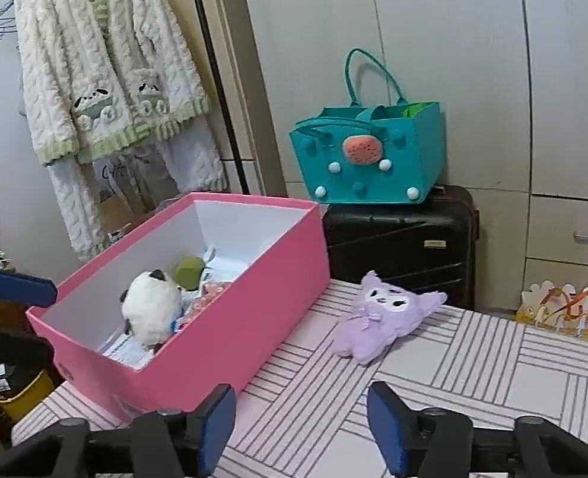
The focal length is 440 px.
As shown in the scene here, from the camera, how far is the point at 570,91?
83.1 cm

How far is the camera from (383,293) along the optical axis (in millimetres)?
450

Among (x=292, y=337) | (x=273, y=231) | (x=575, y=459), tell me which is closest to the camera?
(x=575, y=459)

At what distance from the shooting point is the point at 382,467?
1.019 ft

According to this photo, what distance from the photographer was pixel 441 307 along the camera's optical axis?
46.8cm

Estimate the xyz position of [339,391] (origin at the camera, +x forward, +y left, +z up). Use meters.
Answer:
(0.393, -0.042, -0.140)

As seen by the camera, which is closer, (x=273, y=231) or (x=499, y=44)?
(x=273, y=231)

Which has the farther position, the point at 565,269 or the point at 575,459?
the point at 565,269

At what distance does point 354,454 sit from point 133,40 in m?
1.268

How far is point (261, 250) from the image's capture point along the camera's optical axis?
57.9cm

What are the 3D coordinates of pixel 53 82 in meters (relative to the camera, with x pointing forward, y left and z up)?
(1.013, 0.639, 0.437)

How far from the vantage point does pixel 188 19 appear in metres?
1.269

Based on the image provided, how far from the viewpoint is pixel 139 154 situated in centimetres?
163.1

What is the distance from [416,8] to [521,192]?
0.515 m

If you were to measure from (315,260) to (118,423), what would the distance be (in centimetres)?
27.9

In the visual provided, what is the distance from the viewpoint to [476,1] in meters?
0.839

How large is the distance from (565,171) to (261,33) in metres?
0.853

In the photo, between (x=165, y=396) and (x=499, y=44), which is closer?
(x=165, y=396)

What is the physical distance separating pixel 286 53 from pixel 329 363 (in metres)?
0.934

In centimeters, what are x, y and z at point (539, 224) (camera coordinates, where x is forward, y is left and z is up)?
(102.1, -62.9, 5.3)

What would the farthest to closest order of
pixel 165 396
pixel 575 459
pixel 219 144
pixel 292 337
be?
pixel 219 144, pixel 292 337, pixel 165 396, pixel 575 459

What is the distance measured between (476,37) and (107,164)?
4.715 ft

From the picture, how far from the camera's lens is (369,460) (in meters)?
0.319
